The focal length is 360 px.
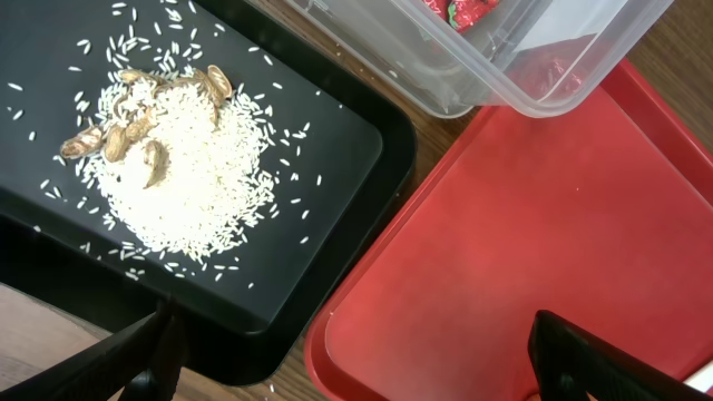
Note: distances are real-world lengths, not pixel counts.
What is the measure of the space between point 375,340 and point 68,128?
23.5 cm

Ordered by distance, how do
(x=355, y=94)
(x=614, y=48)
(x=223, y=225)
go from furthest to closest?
(x=223, y=225) → (x=355, y=94) → (x=614, y=48)

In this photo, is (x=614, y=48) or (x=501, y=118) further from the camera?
(x=501, y=118)

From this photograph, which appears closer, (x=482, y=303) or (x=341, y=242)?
(x=341, y=242)

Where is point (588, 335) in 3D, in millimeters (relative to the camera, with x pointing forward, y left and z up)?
(76, -49, -28)

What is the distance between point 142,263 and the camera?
0.742ft

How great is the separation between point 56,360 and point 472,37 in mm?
341

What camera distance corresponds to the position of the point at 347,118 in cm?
22.7

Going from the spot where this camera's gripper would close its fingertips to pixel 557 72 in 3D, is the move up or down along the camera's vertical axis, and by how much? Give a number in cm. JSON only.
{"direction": "up", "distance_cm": 8.9}

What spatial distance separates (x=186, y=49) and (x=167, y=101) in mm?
36

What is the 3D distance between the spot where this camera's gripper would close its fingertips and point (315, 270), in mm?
144

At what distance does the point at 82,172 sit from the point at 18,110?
4.5 cm

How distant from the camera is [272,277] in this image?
0.241 m

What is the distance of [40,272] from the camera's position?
199 mm

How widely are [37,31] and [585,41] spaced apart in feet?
0.905

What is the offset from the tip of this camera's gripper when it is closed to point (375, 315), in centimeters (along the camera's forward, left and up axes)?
(16.1, -1.4, -4.7)

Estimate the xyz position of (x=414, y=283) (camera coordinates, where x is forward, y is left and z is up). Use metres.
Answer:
(0.256, -0.041, -0.058)

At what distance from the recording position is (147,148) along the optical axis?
19.6cm

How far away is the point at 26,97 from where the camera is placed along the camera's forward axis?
0.200 meters

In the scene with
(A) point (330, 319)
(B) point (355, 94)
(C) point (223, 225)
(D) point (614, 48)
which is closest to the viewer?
(D) point (614, 48)

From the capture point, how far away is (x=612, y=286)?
28.2cm

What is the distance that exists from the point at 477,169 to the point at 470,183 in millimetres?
10

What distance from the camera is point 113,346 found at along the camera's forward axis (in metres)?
0.071

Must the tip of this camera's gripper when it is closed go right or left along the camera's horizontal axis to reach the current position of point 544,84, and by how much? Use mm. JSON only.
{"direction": "right", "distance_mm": 82}

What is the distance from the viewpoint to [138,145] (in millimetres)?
197

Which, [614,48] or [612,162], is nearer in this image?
[614,48]

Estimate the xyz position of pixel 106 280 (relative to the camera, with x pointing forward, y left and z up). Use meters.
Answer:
(0.218, 0.153, -0.048)
